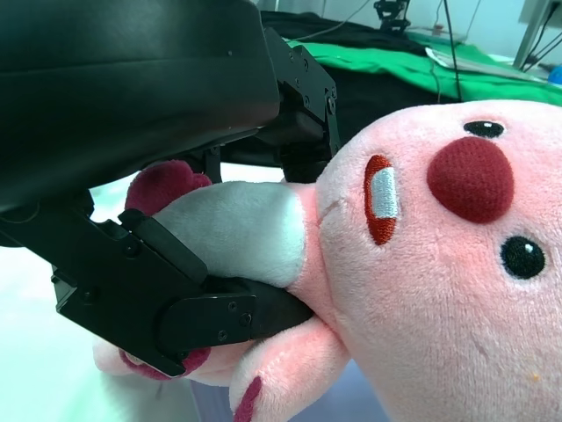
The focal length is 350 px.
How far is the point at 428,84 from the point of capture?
73.2cm

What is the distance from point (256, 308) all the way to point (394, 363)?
0.131 ft

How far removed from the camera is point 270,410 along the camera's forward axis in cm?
9.4

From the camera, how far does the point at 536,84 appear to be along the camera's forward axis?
0.747 m

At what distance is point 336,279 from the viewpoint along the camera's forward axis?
102 millimetres

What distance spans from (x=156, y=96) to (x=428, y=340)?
81 mm

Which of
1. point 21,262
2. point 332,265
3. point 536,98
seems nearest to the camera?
point 332,265

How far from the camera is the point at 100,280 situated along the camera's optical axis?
0.078 metres

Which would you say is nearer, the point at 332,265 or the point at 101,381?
the point at 332,265

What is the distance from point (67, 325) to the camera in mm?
235

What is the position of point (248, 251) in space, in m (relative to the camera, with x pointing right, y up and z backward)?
(-0.011, -0.012, -0.102)

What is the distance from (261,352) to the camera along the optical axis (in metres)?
0.103

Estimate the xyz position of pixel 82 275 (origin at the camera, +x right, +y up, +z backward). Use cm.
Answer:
(-4.4, -1.4, -7.5)

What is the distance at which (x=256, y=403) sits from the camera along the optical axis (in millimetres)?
95

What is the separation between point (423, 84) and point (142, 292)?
779 millimetres

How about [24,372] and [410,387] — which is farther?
[24,372]

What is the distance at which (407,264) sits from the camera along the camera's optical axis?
0.289 ft

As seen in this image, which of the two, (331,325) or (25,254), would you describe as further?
(25,254)

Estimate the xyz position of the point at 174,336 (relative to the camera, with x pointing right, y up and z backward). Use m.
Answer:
(-0.028, -0.032, -0.088)

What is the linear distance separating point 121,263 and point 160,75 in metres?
0.044

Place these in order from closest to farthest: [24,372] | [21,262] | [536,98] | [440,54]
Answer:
1. [24,372]
2. [21,262]
3. [536,98]
4. [440,54]

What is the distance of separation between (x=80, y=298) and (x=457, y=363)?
0.284ft

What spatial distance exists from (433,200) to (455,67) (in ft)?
2.909
